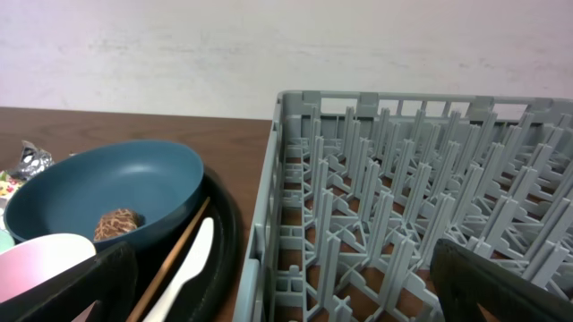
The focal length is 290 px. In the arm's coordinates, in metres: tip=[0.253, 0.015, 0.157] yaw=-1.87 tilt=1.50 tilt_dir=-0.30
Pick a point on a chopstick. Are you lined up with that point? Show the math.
Chopstick: at (177, 246)
Spot straight below the gripper: below the image
Gap right in the image ≈ -0.115 m
Gap up in the image ≈ 0.157 m
Image right, in the arm's axes = (cos(yaw), sin(yaw)) = (cos(-1.87), sin(-1.87)) = (-0.295, -0.956)
Image up, in the arm's axes = (-sin(yaw), cos(yaw)) = (0.956, -0.295)
Move = gap right * image right + gap up * image up = -0.115 * (-0.295, -0.956) + 0.157 * (0.956, -0.295) = (0.184, 0.064) m
New position = tip + move = (0.253, 0.015) + (0.184, 0.064) = (0.437, 0.079) m
Length of the move = sqrt(0.184^2 + 0.064^2) = 0.195 m
Lined up (within 0.02 m)? 0.195 >= 0.02, so no
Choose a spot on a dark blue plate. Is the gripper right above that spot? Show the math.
Dark blue plate: at (140, 175)
Spot straight below the gripper: below the image
Gap right in the image ≈ -0.208 m
Gap up in the image ≈ 0.280 m
Image right, in the arm's axes = (cos(yaw), sin(yaw)) = (cos(-1.87), sin(-1.87)) = (-0.295, -0.956)
Image up, in the arm's axes = (-sin(yaw), cos(yaw)) = (0.956, -0.295)
Move = gap right * image right + gap up * image up = -0.208 * (-0.295, -0.956) + 0.280 * (0.956, -0.295) = (0.329, 0.116) m
New position = tip + move = (0.253, 0.015) + (0.329, 0.116) = (0.582, 0.131) m
Length of the move = sqrt(0.329^2 + 0.116^2) = 0.349 m
Lined up (within 0.02 m)? 0.349 >= 0.02, so no
